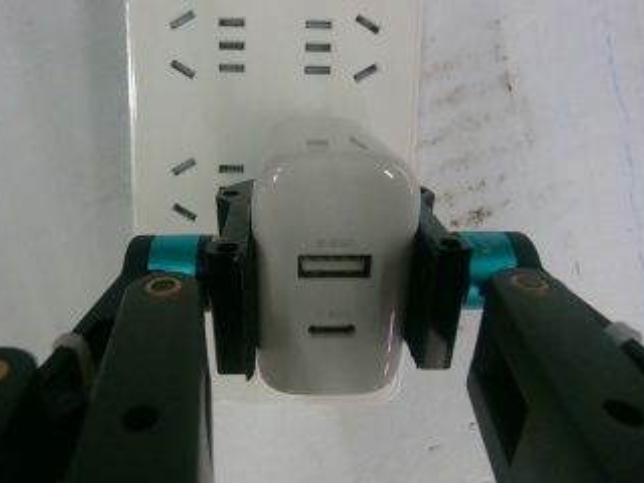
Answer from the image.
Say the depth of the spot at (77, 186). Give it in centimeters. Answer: 15.4
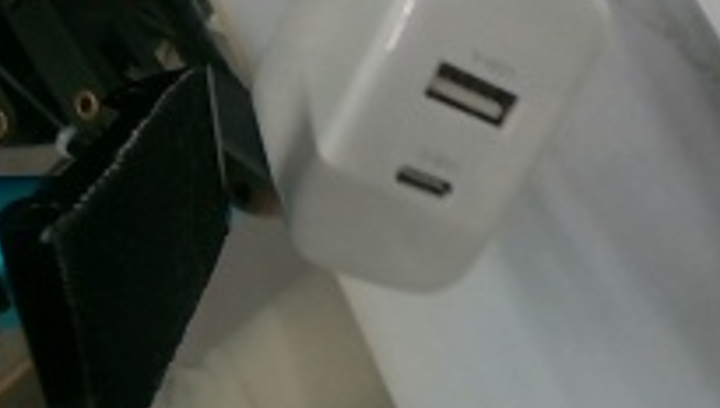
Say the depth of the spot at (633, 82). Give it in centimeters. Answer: 23.8
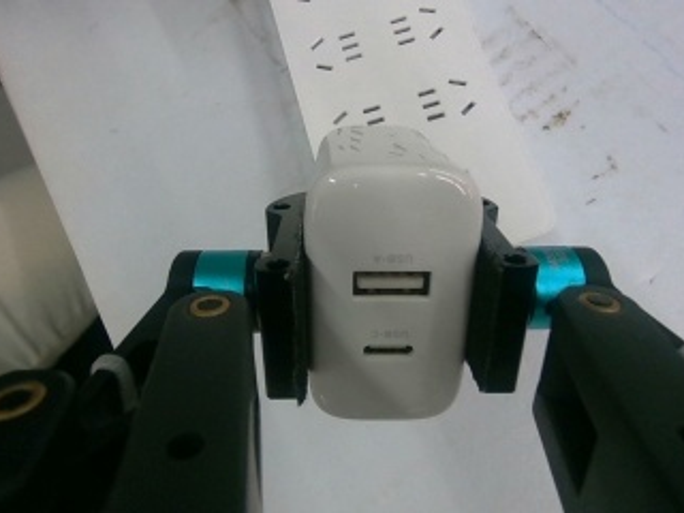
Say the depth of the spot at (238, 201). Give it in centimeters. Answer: 23.3
